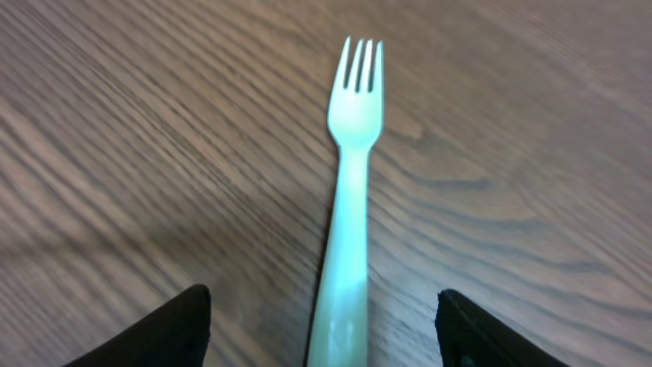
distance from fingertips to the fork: 37 millimeters
